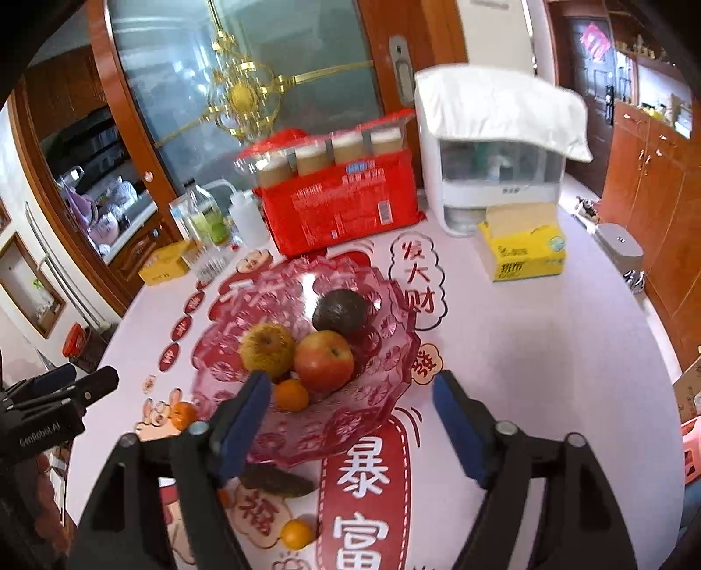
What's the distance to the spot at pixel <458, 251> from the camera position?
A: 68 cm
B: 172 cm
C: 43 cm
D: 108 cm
C
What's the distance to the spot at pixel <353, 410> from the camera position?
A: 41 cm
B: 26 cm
B
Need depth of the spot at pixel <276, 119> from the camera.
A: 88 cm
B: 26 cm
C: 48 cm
C
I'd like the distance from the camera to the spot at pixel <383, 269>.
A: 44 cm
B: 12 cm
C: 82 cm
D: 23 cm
A
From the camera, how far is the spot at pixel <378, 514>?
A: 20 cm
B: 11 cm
A
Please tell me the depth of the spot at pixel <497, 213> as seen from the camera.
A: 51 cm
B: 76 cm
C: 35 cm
C
